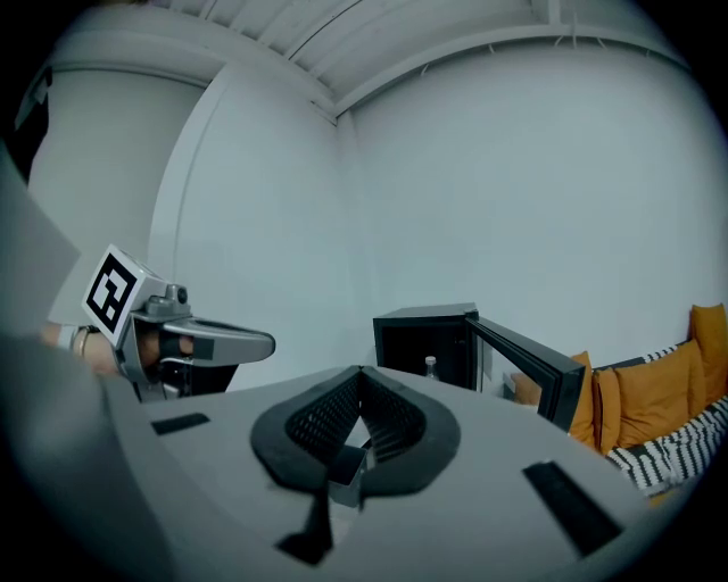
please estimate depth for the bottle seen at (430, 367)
~61 centimeters
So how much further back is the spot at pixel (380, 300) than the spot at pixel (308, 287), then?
~20 centimeters
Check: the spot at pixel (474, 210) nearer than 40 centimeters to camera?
no
